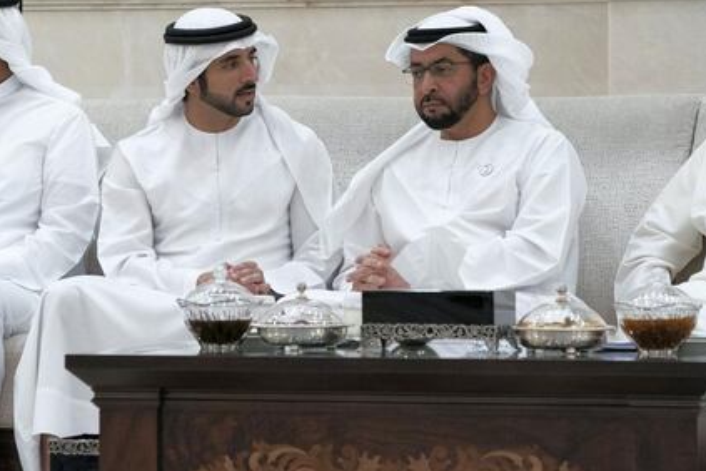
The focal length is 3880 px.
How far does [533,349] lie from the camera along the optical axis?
7554mm

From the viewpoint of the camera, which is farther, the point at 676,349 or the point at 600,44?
the point at 600,44

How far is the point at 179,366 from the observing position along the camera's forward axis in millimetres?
7502

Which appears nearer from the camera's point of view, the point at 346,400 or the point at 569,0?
the point at 346,400

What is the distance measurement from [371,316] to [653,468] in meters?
0.80

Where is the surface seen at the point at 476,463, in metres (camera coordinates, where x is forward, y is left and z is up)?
(7.37, -0.23, -0.43)

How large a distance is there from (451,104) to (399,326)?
2.18 m

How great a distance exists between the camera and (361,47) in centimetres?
1180

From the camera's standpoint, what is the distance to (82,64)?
12.1 metres

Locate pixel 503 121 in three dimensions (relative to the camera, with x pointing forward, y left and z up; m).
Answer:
(10.01, -0.39, 0.29)

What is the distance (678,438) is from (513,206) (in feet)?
8.60

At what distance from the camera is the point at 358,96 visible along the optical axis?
1171cm

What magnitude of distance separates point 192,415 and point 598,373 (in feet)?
2.81

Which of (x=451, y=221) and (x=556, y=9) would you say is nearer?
(x=451, y=221)

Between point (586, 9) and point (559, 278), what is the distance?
2132 millimetres

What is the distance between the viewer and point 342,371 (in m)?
7.42

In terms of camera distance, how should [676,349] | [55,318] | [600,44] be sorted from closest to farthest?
1. [676,349]
2. [55,318]
3. [600,44]

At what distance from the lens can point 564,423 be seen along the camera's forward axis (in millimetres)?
7304

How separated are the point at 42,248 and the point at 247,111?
657 mm

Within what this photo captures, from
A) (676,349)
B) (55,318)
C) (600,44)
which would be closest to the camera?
(676,349)

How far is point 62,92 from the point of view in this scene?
1064cm

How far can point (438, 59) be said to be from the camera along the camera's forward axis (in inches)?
385

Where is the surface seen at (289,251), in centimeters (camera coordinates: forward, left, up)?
(1019, 17, -4)
